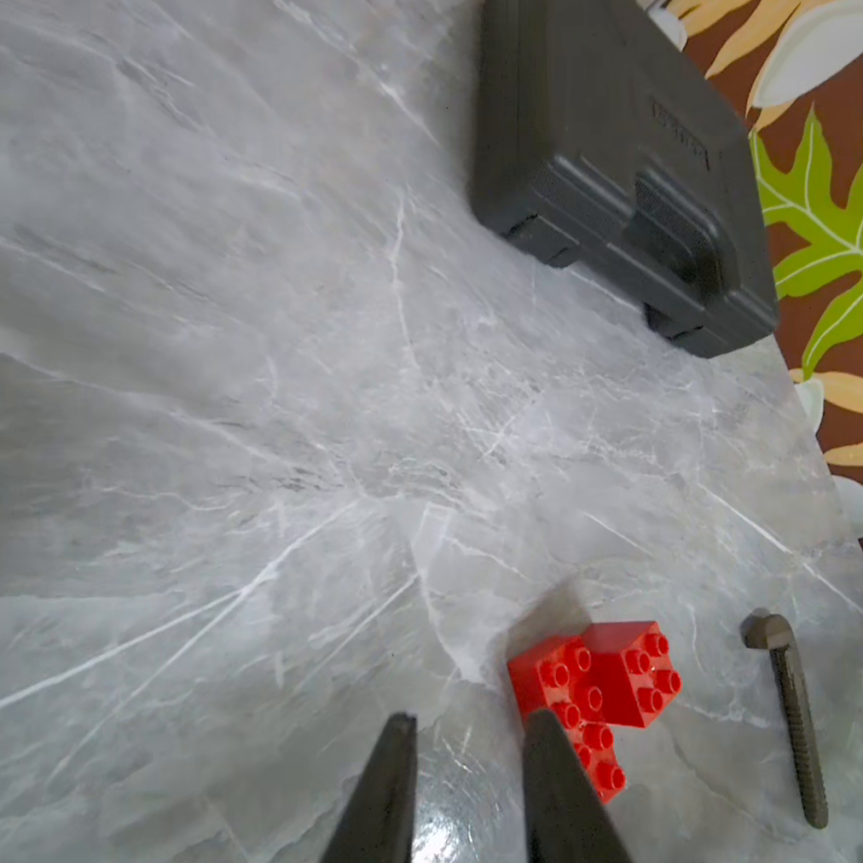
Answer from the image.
Q1. how much to nudge the hand left or right for the dull grey metal bolt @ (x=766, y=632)
Reply in plain English.
A1. From here, 19.6 cm right.

Q2. Estimate how much forward motion is left before the fingertips draw even with the dull grey metal bolt. Reply in plain English.
A2. Roughly 21.6 cm ahead of the tips.

